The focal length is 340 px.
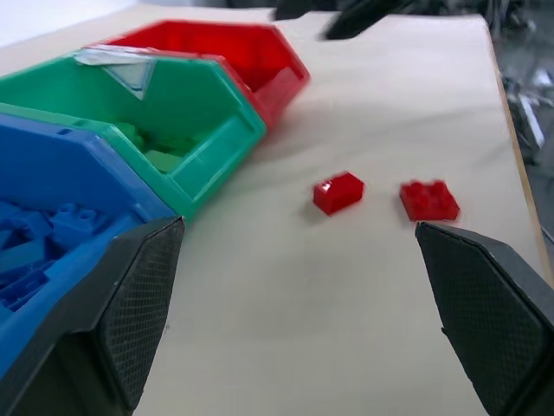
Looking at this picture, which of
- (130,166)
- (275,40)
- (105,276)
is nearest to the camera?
(105,276)

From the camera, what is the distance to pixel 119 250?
71 mm

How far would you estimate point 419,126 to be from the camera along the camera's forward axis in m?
0.323

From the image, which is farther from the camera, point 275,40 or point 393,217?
point 275,40

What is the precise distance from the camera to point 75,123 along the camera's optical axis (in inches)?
6.91

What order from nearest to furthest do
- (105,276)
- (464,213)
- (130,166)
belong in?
(105,276) → (130,166) → (464,213)

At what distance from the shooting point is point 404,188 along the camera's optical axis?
24.1 cm

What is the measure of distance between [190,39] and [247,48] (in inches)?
2.85

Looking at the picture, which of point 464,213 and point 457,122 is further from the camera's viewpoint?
point 457,122

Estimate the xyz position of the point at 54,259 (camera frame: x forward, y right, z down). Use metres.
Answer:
(0.194, -0.127, 0.029)

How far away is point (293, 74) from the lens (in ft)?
1.053

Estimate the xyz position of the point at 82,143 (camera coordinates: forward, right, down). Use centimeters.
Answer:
(16.1, -9.2, -3.1)

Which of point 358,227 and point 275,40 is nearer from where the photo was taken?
point 358,227

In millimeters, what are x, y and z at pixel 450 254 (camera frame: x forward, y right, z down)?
(83, 43, 11)

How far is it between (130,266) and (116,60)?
0.260 metres

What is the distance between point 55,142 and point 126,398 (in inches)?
5.85

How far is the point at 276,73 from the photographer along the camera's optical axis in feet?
1.102

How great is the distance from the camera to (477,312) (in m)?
0.072

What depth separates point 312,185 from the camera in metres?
0.262

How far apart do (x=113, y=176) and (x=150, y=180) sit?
0.71 inches

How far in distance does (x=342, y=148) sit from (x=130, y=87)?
18.5 centimetres

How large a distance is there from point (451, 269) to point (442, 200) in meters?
0.159

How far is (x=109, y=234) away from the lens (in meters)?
0.160
